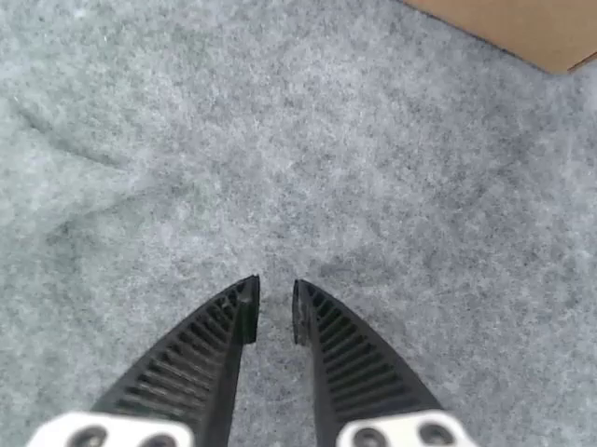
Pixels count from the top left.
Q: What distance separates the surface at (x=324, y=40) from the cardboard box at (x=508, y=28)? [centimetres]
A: Around 7.9 centimetres.
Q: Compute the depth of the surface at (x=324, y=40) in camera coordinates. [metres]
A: That's 0.182 metres.
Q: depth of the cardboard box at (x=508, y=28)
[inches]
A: Roughly 7.1 inches.
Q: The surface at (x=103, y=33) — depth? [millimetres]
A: 172 millimetres, roughly.
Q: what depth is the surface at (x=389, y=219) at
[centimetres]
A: Maybe 17.8 centimetres.
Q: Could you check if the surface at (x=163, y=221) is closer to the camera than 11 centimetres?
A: nope
